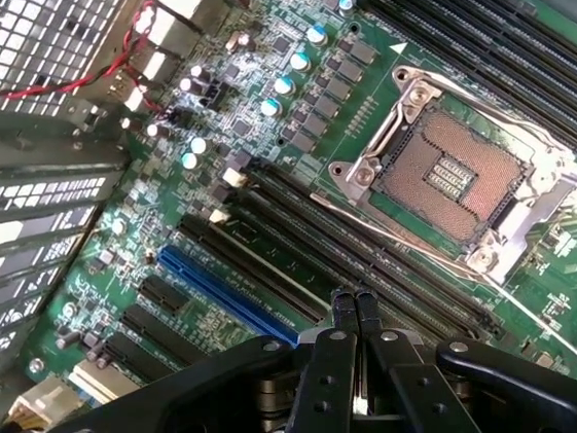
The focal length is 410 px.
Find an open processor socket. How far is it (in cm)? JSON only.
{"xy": [448, 171], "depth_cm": 19.7}
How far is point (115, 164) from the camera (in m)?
0.21
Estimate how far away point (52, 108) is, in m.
0.18
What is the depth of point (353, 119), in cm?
20.1
